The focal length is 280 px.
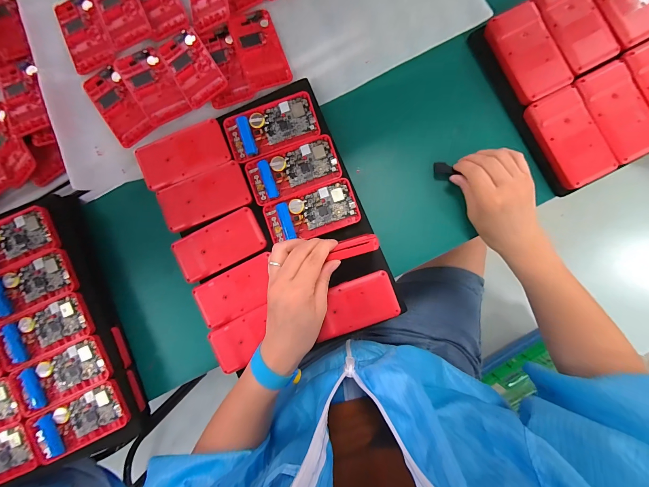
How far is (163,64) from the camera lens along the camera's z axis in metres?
0.406

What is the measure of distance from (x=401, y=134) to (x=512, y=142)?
0.143 meters

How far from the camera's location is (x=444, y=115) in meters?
0.385

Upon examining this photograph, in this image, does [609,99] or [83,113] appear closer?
[609,99]

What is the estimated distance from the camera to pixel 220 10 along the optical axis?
399 millimetres

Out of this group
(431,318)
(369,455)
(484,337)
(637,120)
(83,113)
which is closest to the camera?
(369,455)

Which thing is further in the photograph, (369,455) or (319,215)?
(319,215)

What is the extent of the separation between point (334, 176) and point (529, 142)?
0.853 feet

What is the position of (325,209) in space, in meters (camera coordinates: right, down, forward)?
(0.002, -0.046, 0.381)

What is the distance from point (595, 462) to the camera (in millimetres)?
206

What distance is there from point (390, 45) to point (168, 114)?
31.6 centimetres

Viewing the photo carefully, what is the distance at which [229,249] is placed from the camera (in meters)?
0.377

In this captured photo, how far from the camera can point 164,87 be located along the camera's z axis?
39.8 cm

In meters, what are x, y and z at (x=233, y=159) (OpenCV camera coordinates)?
(-0.123, -0.112, 0.381)

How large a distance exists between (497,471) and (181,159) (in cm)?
46.6

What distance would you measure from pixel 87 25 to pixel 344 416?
2.133ft

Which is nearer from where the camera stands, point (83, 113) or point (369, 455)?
point (369, 455)

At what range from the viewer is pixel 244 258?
1.234 feet

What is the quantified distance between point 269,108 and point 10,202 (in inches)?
15.50

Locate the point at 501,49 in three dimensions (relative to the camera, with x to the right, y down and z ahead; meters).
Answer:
(0.228, -0.249, 0.364)

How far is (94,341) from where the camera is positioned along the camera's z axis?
36.3 centimetres

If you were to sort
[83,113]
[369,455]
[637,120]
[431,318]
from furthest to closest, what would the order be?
[431,318] → [83,113] → [637,120] → [369,455]

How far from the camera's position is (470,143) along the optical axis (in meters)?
0.381
